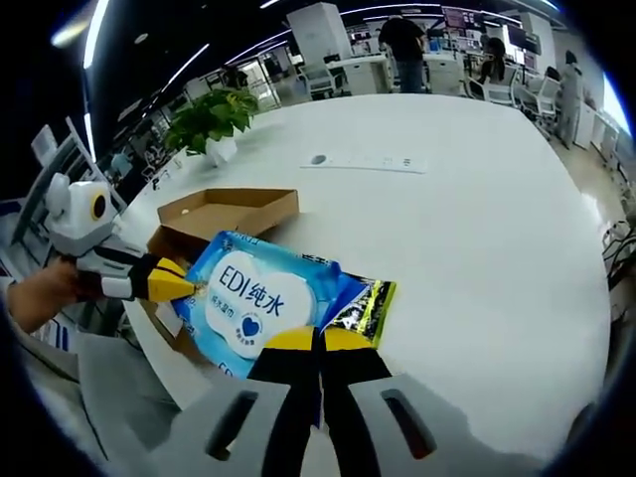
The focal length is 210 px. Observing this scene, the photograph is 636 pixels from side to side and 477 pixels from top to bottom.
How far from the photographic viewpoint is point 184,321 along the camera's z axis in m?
0.15

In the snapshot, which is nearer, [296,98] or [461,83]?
[461,83]

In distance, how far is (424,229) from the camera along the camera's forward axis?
0.28 meters

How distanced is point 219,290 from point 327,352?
4.62 inches

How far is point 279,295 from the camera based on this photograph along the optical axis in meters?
0.14

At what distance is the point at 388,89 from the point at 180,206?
3.49 metres

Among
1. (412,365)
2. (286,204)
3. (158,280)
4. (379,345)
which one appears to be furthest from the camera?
(286,204)

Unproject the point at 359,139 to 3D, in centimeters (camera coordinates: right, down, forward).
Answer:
(10.7, -25.3, 50.7)

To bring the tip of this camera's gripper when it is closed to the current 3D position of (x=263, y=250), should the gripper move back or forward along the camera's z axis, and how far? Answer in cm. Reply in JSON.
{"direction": "forward", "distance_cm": 3.6}

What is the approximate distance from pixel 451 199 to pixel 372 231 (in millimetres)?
152

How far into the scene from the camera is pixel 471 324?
17.7cm

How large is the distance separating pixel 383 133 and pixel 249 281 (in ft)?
1.68

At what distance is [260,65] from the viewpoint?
4534mm

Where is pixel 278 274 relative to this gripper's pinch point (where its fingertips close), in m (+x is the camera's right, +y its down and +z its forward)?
(-0.040, -0.027, 0.019)

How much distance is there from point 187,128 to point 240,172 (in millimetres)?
265

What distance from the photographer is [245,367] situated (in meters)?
0.12

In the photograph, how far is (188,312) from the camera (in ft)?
0.52

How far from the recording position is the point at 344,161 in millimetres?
454

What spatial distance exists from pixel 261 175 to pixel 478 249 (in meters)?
0.52

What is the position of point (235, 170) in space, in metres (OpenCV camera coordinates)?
(-0.277, -0.213, 0.630)

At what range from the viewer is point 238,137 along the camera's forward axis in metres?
0.91

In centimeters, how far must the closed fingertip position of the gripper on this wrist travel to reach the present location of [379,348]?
11.7

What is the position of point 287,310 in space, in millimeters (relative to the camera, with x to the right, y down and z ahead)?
(-20, 49, 129)

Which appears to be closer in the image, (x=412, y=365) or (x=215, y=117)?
(x=412, y=365)

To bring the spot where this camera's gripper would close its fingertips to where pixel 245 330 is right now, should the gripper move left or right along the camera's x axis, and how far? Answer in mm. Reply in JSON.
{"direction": "left", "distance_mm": 63}

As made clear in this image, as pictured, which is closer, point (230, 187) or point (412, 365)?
point (412, 365)

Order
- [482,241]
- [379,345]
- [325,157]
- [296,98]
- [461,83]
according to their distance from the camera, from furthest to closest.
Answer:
[296,98], [461,83], [325,157], [482,241], [379,345]
